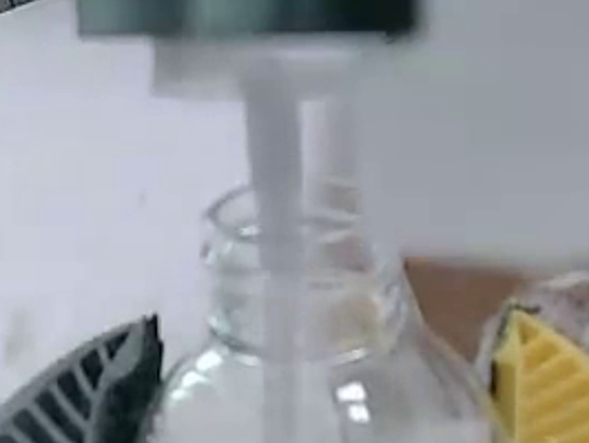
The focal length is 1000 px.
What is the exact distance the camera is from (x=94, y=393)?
110 mm

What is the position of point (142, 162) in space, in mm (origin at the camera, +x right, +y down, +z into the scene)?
(-54, -21, 355)

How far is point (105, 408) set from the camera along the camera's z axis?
0.357 ft

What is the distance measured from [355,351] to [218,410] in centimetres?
1.6

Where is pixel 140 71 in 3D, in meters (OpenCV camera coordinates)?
(-0.062, -0.061, 0.400)

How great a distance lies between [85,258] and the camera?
0.328m

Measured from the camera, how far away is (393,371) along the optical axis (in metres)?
0.110

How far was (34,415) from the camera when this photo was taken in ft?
0.342

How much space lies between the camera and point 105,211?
0.343 metres

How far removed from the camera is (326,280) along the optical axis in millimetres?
109

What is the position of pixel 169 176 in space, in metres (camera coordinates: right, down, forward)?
(-0.043, -0.016, 0.344)

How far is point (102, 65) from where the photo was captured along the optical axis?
41.6cm

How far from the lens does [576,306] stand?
0.223 m
